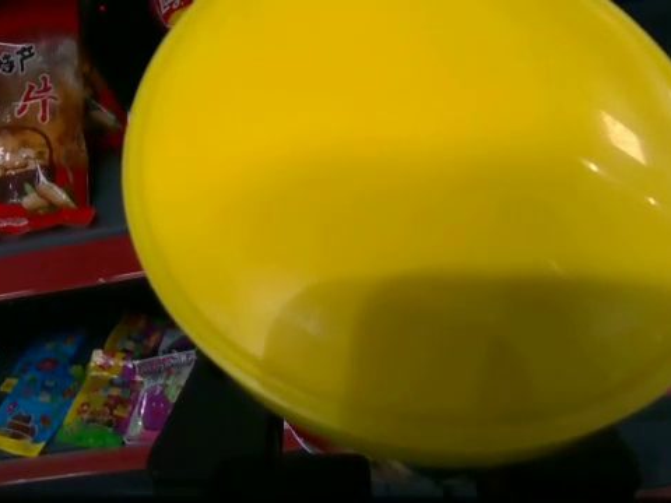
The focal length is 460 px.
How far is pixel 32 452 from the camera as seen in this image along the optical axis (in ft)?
2.46

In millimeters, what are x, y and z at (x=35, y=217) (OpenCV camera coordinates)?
(-283, -32, 430)

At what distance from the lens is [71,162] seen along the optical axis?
17.62 inches

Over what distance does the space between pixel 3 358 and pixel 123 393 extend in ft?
1.02

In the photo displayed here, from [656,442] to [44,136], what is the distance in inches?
48.25

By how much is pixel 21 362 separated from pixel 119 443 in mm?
303

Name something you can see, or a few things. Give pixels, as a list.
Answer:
- big yellow lid (429, 210)

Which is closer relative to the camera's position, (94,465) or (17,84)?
(17,84)

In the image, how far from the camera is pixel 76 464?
73.2 cm

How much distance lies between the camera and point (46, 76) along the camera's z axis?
45.6 centimetres

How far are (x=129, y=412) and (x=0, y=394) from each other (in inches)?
11.69

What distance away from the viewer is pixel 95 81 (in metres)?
0.53

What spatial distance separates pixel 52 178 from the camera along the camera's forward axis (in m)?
0.43

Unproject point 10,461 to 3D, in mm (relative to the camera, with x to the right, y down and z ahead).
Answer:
(-541, 351, 750)

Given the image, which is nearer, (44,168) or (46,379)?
(44,168)

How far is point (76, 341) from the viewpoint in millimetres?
872

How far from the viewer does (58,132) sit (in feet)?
1.47
